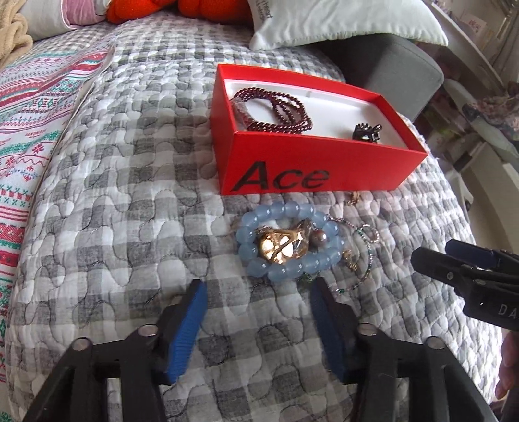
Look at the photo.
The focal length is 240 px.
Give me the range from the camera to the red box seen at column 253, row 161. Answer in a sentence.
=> In camera coordinates, the red box seen at column 253, row 161 has a depth of 14.3 cm.
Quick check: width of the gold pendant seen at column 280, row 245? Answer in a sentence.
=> The physical width of the gold pendant seen at column 280, row 245 comes out to 2.0 cm.
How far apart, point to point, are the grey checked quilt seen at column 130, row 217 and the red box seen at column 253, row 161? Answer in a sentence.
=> The distance separating the grey checked quilt seen at column 130, row 217 and the red box seen at column 253, row 161 is roughly 8.6 cm.
